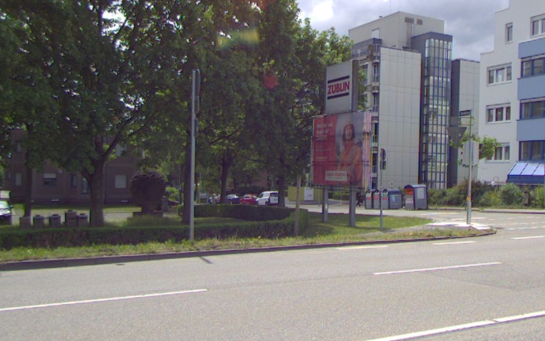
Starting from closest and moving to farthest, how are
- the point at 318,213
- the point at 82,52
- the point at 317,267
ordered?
the point at 317,267, the point at 82,52, the point at 318,213

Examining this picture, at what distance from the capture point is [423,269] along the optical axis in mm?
9446

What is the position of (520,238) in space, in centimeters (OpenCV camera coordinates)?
(649, 169, 1480)

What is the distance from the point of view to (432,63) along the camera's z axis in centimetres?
7311

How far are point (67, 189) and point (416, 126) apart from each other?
145ft

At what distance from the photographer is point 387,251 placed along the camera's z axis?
39.1 ft

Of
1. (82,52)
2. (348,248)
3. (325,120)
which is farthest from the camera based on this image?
(325,120)

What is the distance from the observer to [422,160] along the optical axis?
74325 mm

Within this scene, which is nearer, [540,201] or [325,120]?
[325,120]

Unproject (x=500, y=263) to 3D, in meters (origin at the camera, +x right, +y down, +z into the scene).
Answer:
(4.01, 1.56, 9.96)

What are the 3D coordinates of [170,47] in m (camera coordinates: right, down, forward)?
(-3.44, -4.00, 19.54)

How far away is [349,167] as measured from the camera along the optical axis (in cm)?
2392

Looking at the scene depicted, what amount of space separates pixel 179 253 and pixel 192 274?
2543mm

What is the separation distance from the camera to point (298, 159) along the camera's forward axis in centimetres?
2952

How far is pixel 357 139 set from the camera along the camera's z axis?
2334cm

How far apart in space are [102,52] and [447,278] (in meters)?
14.2

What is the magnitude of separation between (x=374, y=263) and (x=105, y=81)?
11.9 meters

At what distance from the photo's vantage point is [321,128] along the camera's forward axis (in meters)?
25.9

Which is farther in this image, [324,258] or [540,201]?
[540,201]

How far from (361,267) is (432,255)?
2355 mm

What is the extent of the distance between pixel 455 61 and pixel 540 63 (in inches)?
1011

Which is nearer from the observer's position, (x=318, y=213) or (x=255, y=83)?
(x=255, y=83)

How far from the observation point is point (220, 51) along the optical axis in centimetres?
2198
